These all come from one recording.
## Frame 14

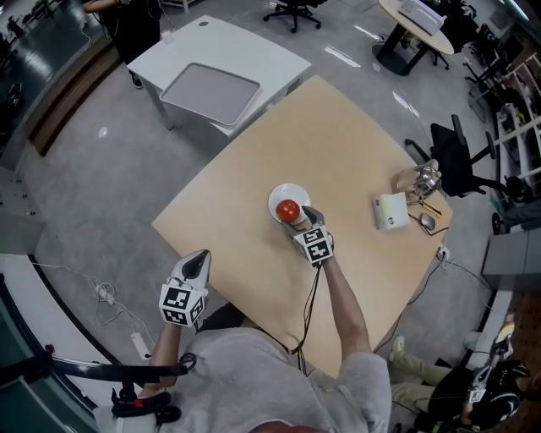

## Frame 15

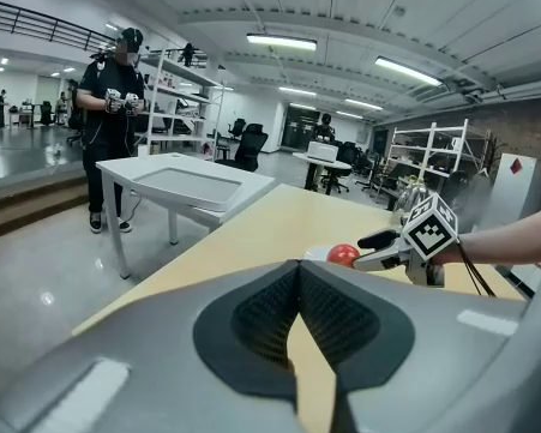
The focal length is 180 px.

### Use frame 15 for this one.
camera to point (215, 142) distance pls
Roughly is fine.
3.9 meters.

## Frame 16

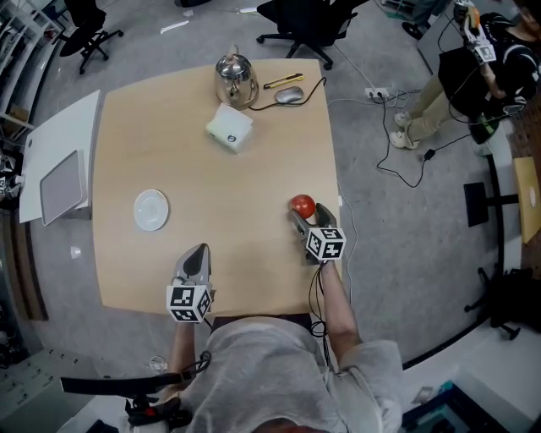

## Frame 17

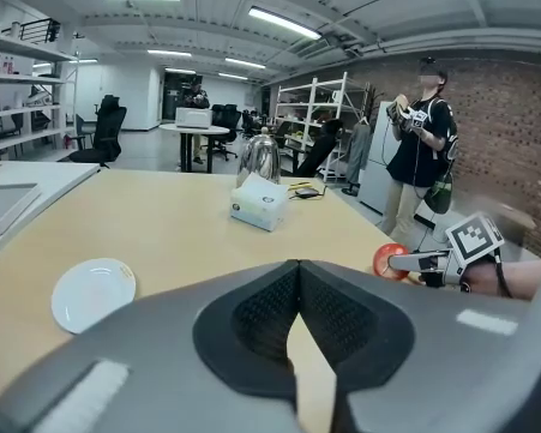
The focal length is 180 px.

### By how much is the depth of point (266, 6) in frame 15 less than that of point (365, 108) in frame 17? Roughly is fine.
1.1 meters.

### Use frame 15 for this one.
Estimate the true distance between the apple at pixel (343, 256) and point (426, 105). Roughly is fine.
5.4 meters.

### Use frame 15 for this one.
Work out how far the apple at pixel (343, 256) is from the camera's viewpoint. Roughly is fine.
0.4 meters.

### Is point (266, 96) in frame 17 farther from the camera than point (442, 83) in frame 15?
Yes.

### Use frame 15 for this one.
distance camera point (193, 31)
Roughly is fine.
2.3 meters.

